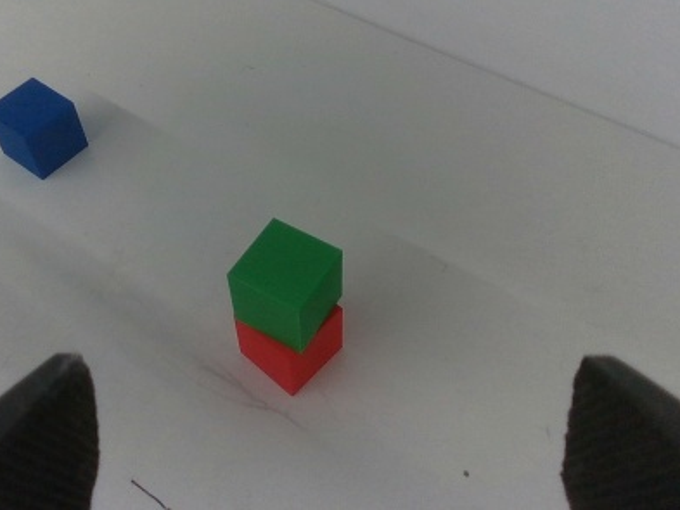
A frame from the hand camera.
What advance is still needed to bring the fingertips level with the green cube located at x=286, y=274 in cm?
Answer: Something like 31.3 centimeters.
Along the approach vector, what's the offset from the TCP to the red cube located at x=289, y=365 in cm?
Answer: Something like 32.2 centimeters.
What side-to-side motion aligns the claw with the green cube located at x=286, y=274 in cm?
Answer: Estimate: 1.0 centimeters to the left.
Is the red cube located at x=289, y=365 left or right of the gripper, and by how much in cm?
Answer: 0.7 centimeters to the left or so.
